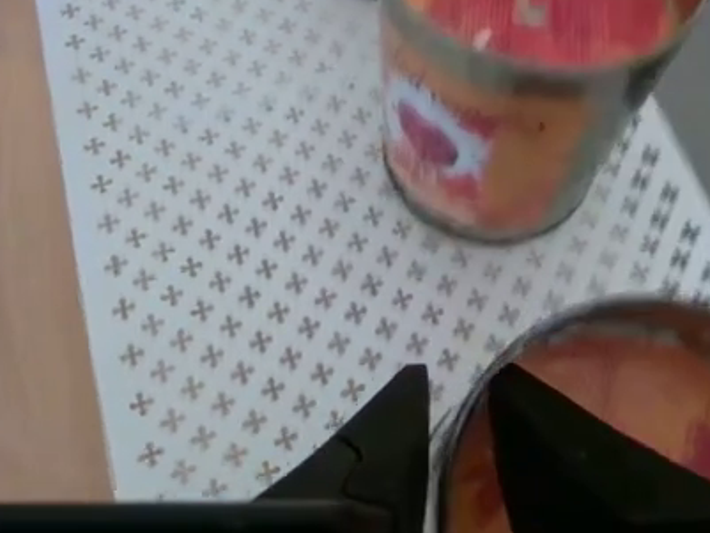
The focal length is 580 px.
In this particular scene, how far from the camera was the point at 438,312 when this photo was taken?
0.609ft

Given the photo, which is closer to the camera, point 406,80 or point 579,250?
point 406,80

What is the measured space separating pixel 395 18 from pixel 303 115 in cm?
9.4

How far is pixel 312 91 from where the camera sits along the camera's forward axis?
21.8cm

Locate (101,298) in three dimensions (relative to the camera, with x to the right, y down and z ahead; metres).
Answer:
(-0.083, 0.011, 0.194)

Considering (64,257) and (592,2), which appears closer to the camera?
(592,2)

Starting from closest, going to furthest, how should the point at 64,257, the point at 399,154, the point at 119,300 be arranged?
the point at 399,154 → the point at 119,300 → the point at 64,257

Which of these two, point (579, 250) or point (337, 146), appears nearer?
point (579, 250)

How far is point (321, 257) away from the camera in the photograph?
195 millimetres

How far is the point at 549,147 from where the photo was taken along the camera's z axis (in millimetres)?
137

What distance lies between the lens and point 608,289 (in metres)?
0.184

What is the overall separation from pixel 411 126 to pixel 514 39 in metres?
0.033

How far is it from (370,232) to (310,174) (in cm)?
3.1

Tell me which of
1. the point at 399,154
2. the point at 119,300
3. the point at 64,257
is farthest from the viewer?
the point at 64,257

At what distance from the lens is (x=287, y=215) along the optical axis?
201 mm

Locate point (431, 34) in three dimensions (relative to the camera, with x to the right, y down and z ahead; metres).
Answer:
(0.016, -0.047, 0.118)

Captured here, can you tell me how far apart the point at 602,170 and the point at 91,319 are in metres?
0.182

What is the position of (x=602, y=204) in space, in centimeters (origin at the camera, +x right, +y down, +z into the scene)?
(8.7, -2.2, 19.4)

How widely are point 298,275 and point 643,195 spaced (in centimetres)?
12.4

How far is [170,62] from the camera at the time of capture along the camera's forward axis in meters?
0.226

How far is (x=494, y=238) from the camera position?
7.38 inches

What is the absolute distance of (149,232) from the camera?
20.1 centimetres

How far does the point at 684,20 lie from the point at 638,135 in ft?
0.287
